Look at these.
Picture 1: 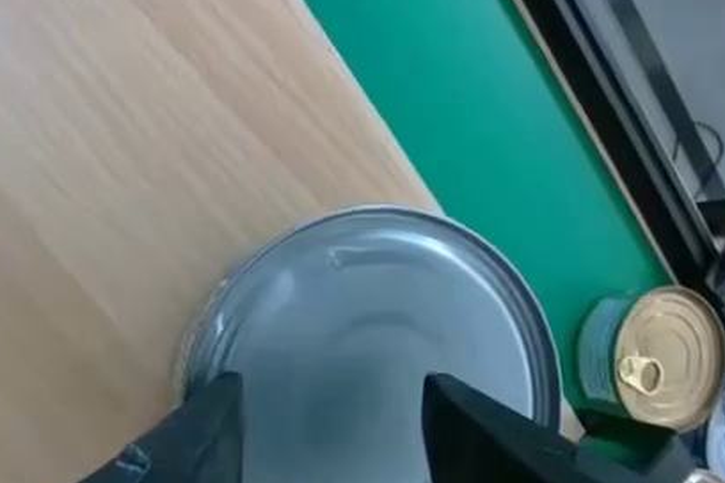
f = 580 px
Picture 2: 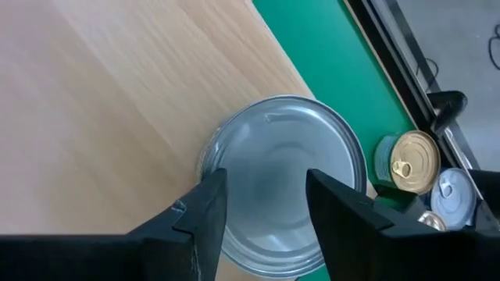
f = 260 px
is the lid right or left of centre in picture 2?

right

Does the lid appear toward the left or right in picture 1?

right

